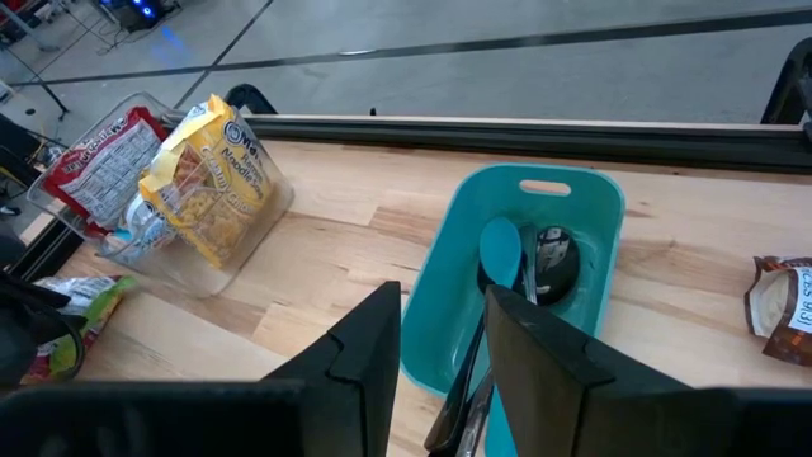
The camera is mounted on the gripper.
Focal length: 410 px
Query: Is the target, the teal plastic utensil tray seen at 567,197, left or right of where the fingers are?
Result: Right.
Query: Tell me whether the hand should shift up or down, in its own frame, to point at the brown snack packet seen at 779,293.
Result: Down.
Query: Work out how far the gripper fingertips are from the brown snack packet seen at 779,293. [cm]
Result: About 21 cm.
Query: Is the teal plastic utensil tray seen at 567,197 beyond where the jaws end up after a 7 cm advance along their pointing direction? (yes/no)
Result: Yes.
